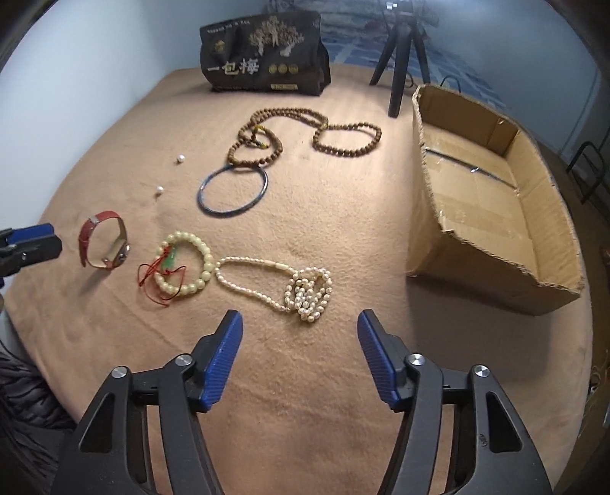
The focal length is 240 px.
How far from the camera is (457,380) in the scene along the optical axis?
0.063 meters

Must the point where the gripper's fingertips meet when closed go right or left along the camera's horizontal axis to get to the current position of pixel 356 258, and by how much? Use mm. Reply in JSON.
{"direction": "right", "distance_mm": 41}

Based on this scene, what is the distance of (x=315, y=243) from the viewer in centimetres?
18.1

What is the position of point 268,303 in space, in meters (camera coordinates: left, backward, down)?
(0.022, -0.161, 0.035)

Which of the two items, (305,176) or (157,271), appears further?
(305,176)

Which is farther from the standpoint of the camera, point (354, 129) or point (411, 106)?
point (411, 106)

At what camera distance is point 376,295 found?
0.159 m

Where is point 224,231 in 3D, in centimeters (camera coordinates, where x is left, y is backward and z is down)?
(6.5, -19.2, -1.9)

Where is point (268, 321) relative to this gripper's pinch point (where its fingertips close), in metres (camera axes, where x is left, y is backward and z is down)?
(0.023, -0.026, 0.010)

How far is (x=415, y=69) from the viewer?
45.5 cm

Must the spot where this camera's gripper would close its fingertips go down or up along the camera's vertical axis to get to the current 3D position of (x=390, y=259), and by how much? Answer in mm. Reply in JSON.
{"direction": "up", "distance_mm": 32}

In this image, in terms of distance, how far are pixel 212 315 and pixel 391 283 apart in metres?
0.133

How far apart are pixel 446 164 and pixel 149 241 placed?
32.7cm

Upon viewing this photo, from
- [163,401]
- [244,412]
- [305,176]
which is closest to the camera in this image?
[163,401]

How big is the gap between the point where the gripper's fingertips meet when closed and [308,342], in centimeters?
3.0

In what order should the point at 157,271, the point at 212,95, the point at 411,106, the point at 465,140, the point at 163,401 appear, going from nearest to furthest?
the point at 163,401
the point at 157,271
the point at 465,140
the point at 411,106
the point at 212,95

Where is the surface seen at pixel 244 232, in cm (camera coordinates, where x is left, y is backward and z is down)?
(4.6, -19.0, -1.7)

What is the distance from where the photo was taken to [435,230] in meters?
0.112

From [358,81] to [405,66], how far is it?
13.5 cm

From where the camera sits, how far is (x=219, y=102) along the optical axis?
1.065 feet

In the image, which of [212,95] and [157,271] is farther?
[212,95]

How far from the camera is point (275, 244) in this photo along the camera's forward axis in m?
0.183

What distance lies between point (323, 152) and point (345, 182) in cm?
5.0

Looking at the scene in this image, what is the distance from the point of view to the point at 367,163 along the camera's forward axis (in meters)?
0.223

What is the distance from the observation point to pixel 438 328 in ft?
0.469

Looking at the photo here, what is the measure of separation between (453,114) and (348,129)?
0.518 ft

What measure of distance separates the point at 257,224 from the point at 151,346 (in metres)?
0.136
